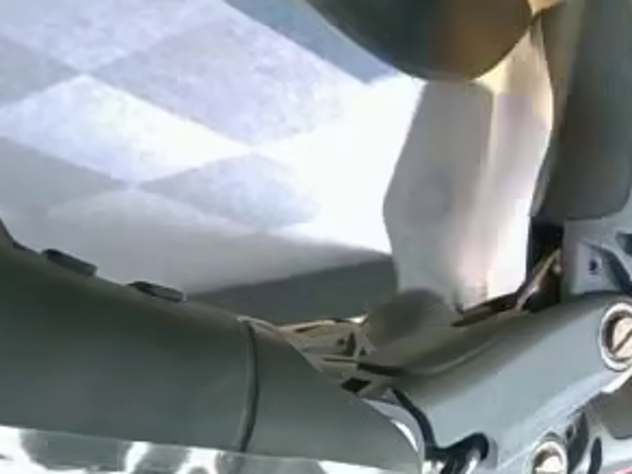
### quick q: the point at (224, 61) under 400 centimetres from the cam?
yes

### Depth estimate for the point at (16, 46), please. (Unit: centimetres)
It's about 230.2 centimetres away.

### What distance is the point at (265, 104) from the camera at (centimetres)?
Around 246.0 centimetres.

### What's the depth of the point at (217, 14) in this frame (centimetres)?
Close to 204.8 centimetres.

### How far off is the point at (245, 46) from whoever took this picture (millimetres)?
The point at (245, 46) sits about 2162 millimetres away.

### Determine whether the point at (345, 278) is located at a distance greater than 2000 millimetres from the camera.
yes

